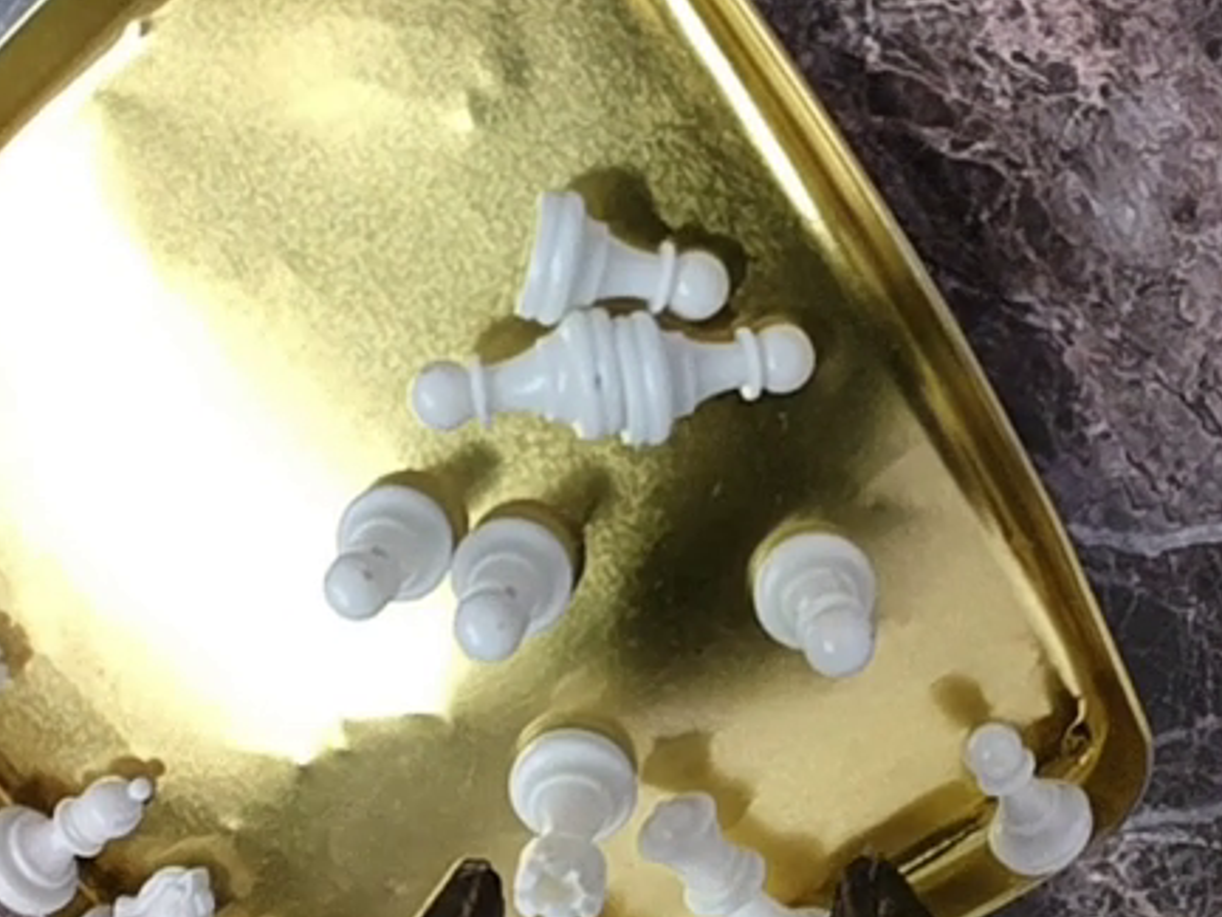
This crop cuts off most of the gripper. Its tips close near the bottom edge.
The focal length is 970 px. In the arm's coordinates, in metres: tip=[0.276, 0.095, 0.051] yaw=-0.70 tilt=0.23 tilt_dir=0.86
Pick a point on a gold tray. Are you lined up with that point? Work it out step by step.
Gold tray: pixel (159, 277)
Where the gripper would land: (672, 726)
Offset right in the image ≈ -0.068 m
Offset up in the image ≈ 0.064 m
Image right, in the arm's axes = (cos(yaw), sin(yaw)) = (cos(-0.70), sin(-0.70)) = (0.765, -0.644)
Image up, in the arm's axes = (-sin(yaw), cos(yaw)) = (0.644, 0.765)
Move = offset right · image right + offset up · image up = -0.068 · (0.765, -0.644) + 0.064 · (0.644, 0.765) = (-0.011, 0.093) m
Target = tip + move = (0.276, 0.095) + (-0.011, 0.093) = (0.265, 0.188) m
Length of the move = √((-0.011)² + 0.093²) = 0.094 m
Lined up (within 0.02 m)? 0.094 ≥ 0.02, so no
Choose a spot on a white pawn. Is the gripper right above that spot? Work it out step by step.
White pawn: pixel (1042, 828)
Where the gripper would land: (672, 726)
Offset right in the image ≈ 0.052 m
Offset up in the image ≈ -0.012 m
Image right, in the arm's axes = (cos(yaw), sin(yaw)) = (cos(-0.70), sin(-0.70)) = (0.765, -0.644)
Image up, in the arm's axes = (-sin(yaw), cos(yaw)) = (0.644, 0.765)
Move = offset right · image right + offset up · image up = 0.052 · (0.765, -0.644) + (-0.012) · (0.644, 0.765) = (0.032, -0.043) m
Target = tip + move = (0.276, 0.095) + (0.032, -0.043) = (0.308, 0.052) m
Length of the move = √(0.032² + (-0.043)²) = 0.054 m
Lined up (within 0.02 m)? 0.054 ≥ 0.02, so no
